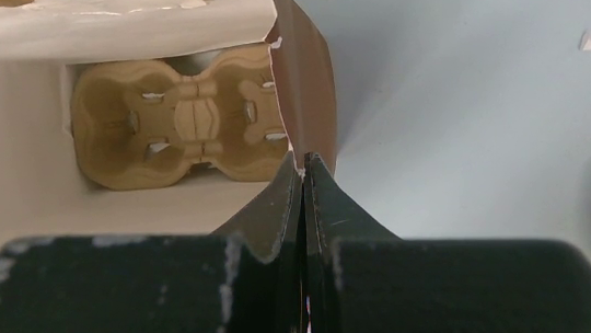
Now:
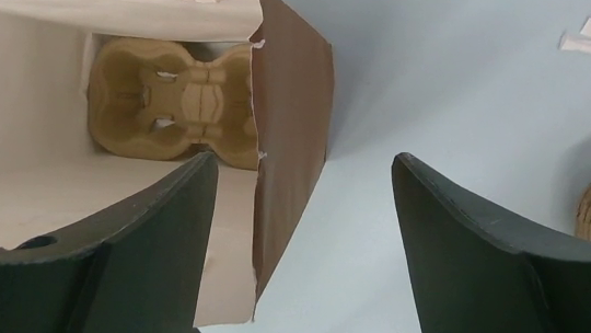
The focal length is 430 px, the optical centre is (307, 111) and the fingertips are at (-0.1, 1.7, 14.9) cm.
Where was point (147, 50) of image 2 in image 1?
[128, 73]
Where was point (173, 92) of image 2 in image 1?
[162, 113]
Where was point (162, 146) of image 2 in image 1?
[161, 172]
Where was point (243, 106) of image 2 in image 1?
[240, 116]
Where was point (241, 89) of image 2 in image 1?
[235, 98]
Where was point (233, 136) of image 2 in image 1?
[235, 149]
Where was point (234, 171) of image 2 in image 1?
[243, 185]
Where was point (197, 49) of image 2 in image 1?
[182, 64]
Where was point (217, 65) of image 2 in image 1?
[205, 76]
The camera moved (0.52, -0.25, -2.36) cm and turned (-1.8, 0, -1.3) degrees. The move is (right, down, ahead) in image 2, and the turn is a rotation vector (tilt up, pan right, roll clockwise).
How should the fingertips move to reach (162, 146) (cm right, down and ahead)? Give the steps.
In image 1: (161, 172)
Lens distortion: small
Without the rotation = (161, 172) rotated by (1.8, 0, 1.3) degrees = (160, 155)
Parallax in y = 155 - 146 = 9 px, too small to triangulate
Depth by eye ~ 37.6 cm
Right of the camera = (x - centre x) * depth / focal length = (162 - 307) * 37.6 / 430 = -12.7 cm
Down from the camera = (y - centre y) * depth / focal length = (146 - 111) * 37.6 / 430 = 3.1 cm
Offset = (right, down, depth) - fingertips = (-12.7, 3.1, 37.6) - (-0.1, 1.7, 14.9) = (-12.6, 1.4, 22.7) cm
Between the fingers? no
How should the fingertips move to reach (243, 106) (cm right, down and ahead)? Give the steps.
In image 1: (240, 116)
Lens distortion: small
Without the rotation = (240, 116) rotated by (1.8, 0, 1.3) degrees = (240, 101)
Parallax in y = 101 - 106 = -5 px, too small to triangulate
Depth by eye ~ 37.3 cm
Right of the camera = (x - centre x) * depth / focal length = (243 - 307) * 37.3 / 430 = -5.6 cm
Down from the camera = (y - centre y) * depth / focal length = (106 - 111) * 37.3 / 430 = -0.4 cm
Offset = (right, down, depth) - fingertips = (-5.6, -0.4, 37.3) - (-0.1, 1.7, 14.9) = (-5.5, -2.1, 22.4) cm
Between the fingers? no
